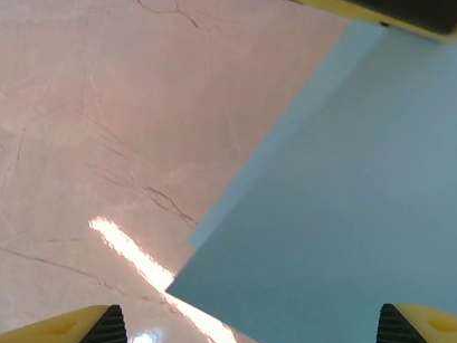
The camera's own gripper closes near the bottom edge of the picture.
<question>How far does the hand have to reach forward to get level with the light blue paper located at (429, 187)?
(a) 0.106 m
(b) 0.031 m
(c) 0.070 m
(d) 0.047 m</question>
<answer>b</answer>
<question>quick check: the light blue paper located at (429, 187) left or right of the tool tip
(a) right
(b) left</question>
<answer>a</answer>
